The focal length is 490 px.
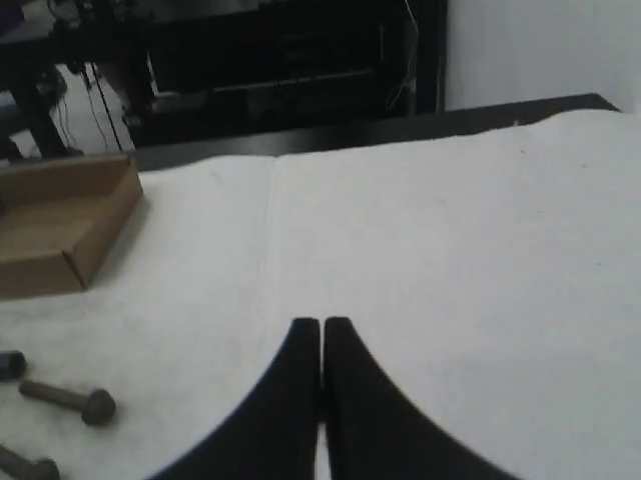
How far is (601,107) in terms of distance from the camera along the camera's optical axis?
0.564 metres

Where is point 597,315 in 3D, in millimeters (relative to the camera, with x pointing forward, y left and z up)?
(320, -178, -63)

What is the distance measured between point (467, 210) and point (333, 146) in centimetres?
20.1

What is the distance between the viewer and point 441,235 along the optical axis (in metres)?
0.412

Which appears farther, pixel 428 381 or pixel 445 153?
pixel 445 153

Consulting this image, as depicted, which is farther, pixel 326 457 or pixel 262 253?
pixel 262 253

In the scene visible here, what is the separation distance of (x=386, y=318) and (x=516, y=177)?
0.217 m

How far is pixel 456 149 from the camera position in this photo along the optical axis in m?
0.532

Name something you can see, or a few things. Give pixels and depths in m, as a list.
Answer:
- bolt (69, 399): 0.306 m
- box (63, 216): 0.521 m

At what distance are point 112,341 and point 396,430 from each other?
342 millimetres

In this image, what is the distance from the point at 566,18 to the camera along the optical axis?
0.600 meters

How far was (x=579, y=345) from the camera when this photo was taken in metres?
0.303

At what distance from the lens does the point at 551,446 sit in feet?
0.835

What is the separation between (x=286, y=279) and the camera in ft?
1.294

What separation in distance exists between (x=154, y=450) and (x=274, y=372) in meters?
0.242

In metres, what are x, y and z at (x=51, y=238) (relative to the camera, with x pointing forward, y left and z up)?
(0.493, 0.269, -0.021)

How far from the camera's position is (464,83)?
1099 mm
